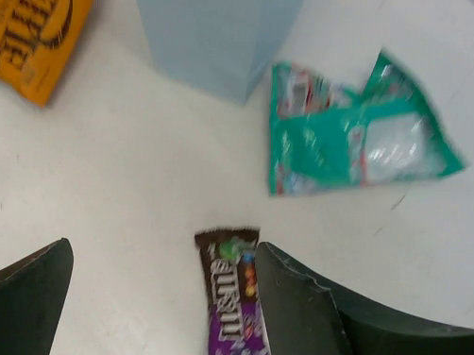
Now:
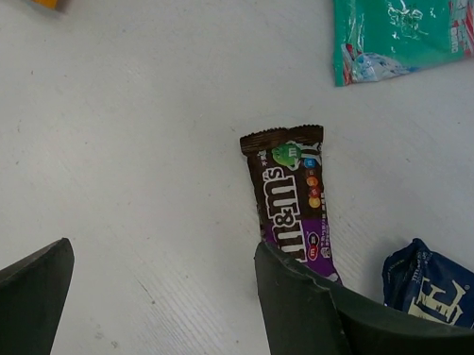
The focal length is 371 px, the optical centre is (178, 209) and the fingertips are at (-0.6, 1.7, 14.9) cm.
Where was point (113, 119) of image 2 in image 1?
[89, 205]
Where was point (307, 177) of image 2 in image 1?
[245, 270]
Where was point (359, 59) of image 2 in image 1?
[288, 178]
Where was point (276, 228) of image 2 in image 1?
[219, 312]
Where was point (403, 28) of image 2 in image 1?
[319, 160]
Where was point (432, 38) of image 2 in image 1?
[339, 169]
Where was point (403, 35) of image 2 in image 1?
[319, 164]
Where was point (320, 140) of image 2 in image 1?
[257, 239]
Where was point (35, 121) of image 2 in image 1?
[17, 200]
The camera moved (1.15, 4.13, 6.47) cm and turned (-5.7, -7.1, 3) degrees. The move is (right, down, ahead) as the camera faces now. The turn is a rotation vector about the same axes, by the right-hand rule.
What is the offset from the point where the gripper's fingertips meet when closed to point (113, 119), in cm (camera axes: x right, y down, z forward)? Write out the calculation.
Same point in image 1: (89, 205)
Lens distortion: small
Without the rotation = (89, 205) rotated by (5.7, 7.1, -3) degrees = (135, 172)
Disparity in y = 172 - 119 = 53 px
Pixels from centre = 172 - 209 = -37 px
Depth = (focal length * move down - pixels from centre * move ahead) / disparity = (371 * 4.13 - (-37) * 6.47) / 53 = (1532.23 - (-239.39)) / 53 = 1771.62 / 53 = 33.4 cm
Right of the camera = (x - centre x) * depth / focal length = (113 - 178) * 33.4 / 371 = -5.9 cm
Down from the camera = (y - centre y) * depth / focal length = (119 - 209) * 33.4 / 371 = -8.1 cm
Offset = (right, down, depth) - fingertips = (-5.9, -8.1, 33.4) - (-0.6, 1.7, 14.9) = (-5.3, -9.8, 18.5) cm
Between the fingers? no
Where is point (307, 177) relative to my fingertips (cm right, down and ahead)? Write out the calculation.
Same point in image 1: (245, 270)
Lens distortion: small
Without the rotation = (245, 270) rotated by (5.7, 7.1, -3) degrees = (295, 229)
Disparity in y = 229 - 177 = 52 px
Pixels from centre = 229 - 209 = 20 px
Depth = (focal length * move down - pixels from centre * move ahead) / disparity = (371 * 4.13 - 20 * 6.47) / 52 = (1532.23 - 129.4) / 52 = 1402.83 / 52 = 27.0 cm
Right of the camera = (x - centre x) * depth / focal length = (307 - 178) * 27.0 / 371 = 9.4 cm
Down from the camera = (y - centre y) * depth / focal length = (177 - 209) * 27.0 / 371 = -2.3 cm
Offset = (right, down, depth) - fingertips = (9.4, -2.3, 27.0) - (-0.6, 1.7, 14.9) = (10.0, -4.0, 12.1) cm
Between the fingers? no
